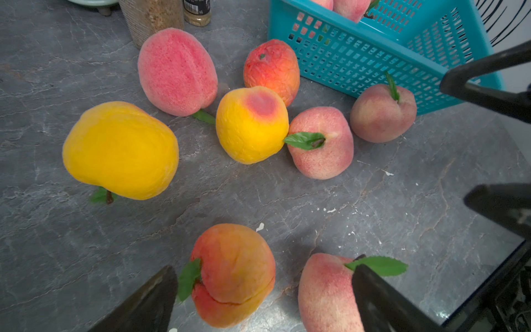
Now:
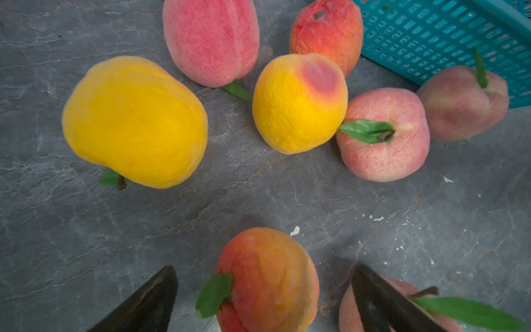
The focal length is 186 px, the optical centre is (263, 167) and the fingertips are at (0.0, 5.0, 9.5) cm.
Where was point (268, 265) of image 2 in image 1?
[226, 246]
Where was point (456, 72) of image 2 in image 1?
[375, 89]
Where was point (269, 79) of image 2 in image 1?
[223, 108]
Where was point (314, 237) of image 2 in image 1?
[277, 231]
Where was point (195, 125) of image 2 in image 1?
[167, 148]
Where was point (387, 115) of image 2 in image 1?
[318, 127]
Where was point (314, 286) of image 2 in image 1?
[266, 261]
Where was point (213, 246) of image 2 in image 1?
[190, 245]
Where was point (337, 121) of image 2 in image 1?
[280, 135]
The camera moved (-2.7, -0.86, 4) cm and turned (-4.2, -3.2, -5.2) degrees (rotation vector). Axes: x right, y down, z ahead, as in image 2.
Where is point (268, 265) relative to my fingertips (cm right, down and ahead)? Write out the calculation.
In image 1: (226, 246)
Lens distortion: small
Corrected for the turn = (226, 246) rotated by (4.2, 3.2, 5.2) degrees = (231, 227)
Shift in y = 227 - 265 = -38 px
Pixels from centre = 227 - 167 = 60 px
Depth = (focal length * move down - pixels from centre * move ahead) / shift = (186 * (-0.86) - 60 * 4) / (-38) = (-159.96 - 240) / (-38) = -399.96 / (-38) = 10.5 cm
Right of the camera ≈ 0.2 cm
Down from the camera ≈ 5.2 cm
Offset = (right, down, depth) - fingertips = (0.2, 5.2, 10.5) - (0.0, 5.0, 9.5) = (0.2, 0.2, 1.0) cm
If I closed now, would that point be between the fingertips? maybe
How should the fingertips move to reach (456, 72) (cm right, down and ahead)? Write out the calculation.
In image 1: (375, 89)
Lens distortion: small
Corrected for the turn = (375, 89) rotated by (4.2, 3.2, 5.2) degrees = (402, 81)
Shift in x = 402 - 456 = -54 px
Pixels from centre = 402 - 263 = 139 px
Depth = (focal length * move right - pixels from centre * move ahead) / shift = (186 * (-2.7) - 139 * 4) / (-54) = (-502.2 - 556) / (-54) = -1058.2 / (-54) = 19.6 cm
Right of the camera ≈ 20.4 cm
Down from the camera ≈ -9.5 cm
Offset = (right, down, depth) - fingertips = (20.4, -9.5, 19.6) - (0.0, 5.0, 9.5) = (20.4, -14.5, 10.1) cm
If I closed now, would that point be between the fingertips? no
